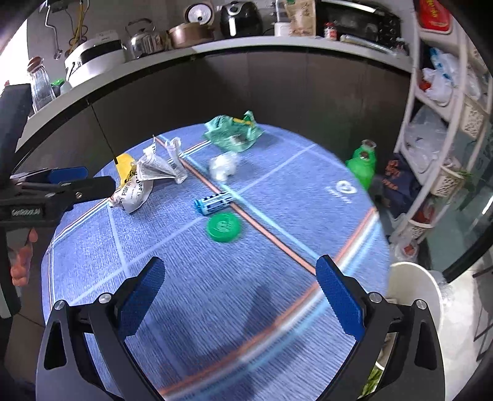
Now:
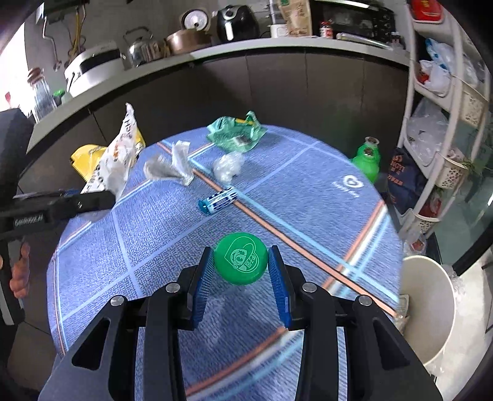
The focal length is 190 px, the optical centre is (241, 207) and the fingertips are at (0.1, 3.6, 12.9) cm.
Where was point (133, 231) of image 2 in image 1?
[128, 227]
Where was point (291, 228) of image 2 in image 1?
[283, 231]
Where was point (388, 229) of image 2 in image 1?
[377, 236]
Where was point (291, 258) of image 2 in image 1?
[281, 261]
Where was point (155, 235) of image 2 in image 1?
[149, 231]
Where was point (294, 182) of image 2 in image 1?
[288, 185]
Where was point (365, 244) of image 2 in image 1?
[354, 250]
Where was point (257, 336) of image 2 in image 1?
[246, 335]
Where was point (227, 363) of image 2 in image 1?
[216, 358]
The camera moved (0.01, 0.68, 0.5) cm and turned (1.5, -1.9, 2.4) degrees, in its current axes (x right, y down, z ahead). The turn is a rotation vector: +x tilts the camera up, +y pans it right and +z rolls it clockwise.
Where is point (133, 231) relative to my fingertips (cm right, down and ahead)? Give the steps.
Same point in image 1: (128, 227)
Lens distortion: too large to triangulate
Depth: about 23.8 cm
Right of the camera: about -15.3 cm
Down from the camera: about 3.4 cm
Offset = (right, down, depth) - fingertips = (-15.3, 3.4, 23.8) - (0.1, 3.6, 12.9) = (-15.4, -0.2, 10.9) cm
Is that point where the fingertips would close? no
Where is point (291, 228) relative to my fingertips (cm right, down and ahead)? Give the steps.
Same point in image 1: (283, 231)
Lens distortion: small
Without the rotation = (283, 231) rotated by (-1.5, 1.9, -2.4) degrees = (291, 234)
Parallax in y = 234 - 228 = 6 px, too small to triangulate
Depth: about 20.0 cm
Right of the camera: about 5.5 cm
Down from the camera: about 2.3 cm
Offset = (right, down, depth) - fingertips = (5.5, 2.3, 20.0) - (0.1, 3.6, 12.9) = (5.4, -1.3, 7.1) cm
Is that point where the fingertips would close? no
